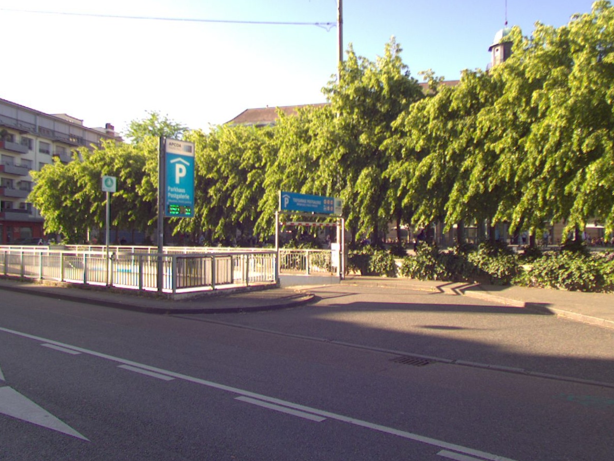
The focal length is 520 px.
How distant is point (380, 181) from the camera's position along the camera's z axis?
18.0 meters

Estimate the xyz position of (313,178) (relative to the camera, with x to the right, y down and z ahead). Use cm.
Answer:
(25, -208, 2166)

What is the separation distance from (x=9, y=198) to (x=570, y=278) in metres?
64.1

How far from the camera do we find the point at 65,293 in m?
14.0

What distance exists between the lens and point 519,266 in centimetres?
1561

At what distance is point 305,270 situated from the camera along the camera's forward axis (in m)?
23.6

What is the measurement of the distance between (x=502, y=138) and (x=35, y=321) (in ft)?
42.9

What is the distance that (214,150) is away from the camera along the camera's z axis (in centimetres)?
2895

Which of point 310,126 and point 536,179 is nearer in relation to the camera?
point 536,179

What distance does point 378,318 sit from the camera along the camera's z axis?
10638mm

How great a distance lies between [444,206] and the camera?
660 inches

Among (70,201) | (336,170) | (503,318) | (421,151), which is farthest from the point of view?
(70,201)

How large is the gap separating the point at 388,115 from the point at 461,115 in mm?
3415

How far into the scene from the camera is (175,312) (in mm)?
11007

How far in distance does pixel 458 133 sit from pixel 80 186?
25876 mm

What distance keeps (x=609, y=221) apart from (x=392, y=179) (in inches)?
273

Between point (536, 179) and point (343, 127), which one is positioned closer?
point (536, 179)

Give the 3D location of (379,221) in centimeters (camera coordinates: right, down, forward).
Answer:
(267, -32, 1960)

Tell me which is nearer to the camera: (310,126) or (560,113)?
(560,113)

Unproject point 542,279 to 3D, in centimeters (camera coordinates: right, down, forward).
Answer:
(648, 132, 1497)

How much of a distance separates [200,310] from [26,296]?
22.7 ft

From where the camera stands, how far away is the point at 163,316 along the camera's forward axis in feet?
36.1

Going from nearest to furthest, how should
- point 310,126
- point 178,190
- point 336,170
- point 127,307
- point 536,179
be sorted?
point 127,307 → point 178,190 → point 536,179 → point 336,170 → point 310,126
